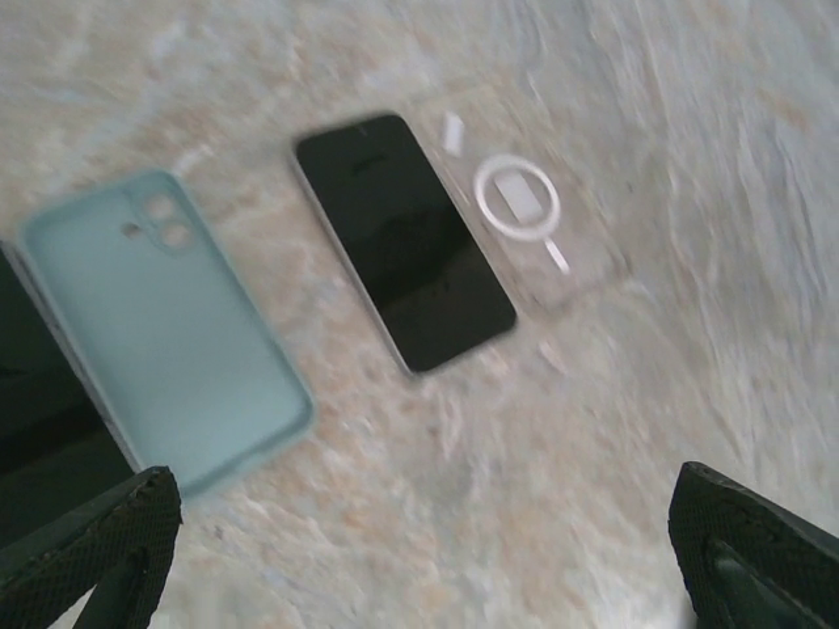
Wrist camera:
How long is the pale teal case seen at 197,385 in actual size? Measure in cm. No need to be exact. 15 cm
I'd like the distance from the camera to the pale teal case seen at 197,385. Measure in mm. 227 mm
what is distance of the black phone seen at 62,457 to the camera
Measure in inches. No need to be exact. 8 in
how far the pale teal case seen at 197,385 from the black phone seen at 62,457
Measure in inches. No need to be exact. 2 in
